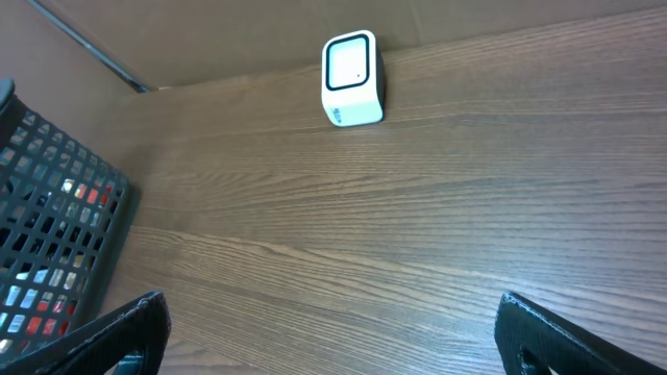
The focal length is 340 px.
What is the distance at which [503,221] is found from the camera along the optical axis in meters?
0.39

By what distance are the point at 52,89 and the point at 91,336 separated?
1.10 metres

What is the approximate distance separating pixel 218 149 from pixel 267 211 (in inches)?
8.43

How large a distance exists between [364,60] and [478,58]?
0.580ft

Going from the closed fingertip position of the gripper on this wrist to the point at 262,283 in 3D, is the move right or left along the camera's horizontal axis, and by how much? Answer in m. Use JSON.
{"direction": "left", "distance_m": 0.098}

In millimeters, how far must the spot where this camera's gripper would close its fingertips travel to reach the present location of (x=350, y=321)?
341

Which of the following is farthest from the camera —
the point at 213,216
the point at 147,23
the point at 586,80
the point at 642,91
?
the point at 147,23

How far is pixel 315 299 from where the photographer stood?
1.448 feet

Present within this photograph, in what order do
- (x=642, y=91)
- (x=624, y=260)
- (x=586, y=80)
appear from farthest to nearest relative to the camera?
1. (x=586, y=80)
2. (x=642, y=91)
3. (x=624, y=260)

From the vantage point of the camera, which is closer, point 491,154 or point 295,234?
point 491,154

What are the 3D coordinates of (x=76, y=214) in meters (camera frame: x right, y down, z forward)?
(-0.436, 0.049, 0.575)

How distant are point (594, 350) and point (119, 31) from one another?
1015mm

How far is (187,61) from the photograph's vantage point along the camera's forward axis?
825mm

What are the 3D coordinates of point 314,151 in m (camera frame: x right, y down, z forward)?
(-0.027, -0.057, 0.566)

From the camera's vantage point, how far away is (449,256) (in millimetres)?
397

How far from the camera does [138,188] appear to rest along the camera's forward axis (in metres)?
0.73

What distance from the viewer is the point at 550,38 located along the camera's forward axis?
0.48 meters

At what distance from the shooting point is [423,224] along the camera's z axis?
1.402ft

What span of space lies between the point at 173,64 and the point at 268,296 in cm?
67.5

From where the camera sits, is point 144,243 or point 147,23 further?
point 147,23

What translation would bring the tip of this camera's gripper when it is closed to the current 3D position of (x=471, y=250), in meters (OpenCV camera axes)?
(0.163, 0.040, 0.294)

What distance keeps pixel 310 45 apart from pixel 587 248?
0.55 metres

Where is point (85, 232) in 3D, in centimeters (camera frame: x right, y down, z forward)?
(-42.8, 8.3, 58.7)

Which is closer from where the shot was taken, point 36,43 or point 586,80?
point 586,80

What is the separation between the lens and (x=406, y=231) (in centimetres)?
43.2

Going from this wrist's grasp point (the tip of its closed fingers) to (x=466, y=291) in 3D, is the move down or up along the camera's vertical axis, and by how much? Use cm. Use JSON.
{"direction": "down", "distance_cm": 8.2}

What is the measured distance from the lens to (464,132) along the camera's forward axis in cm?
46.4
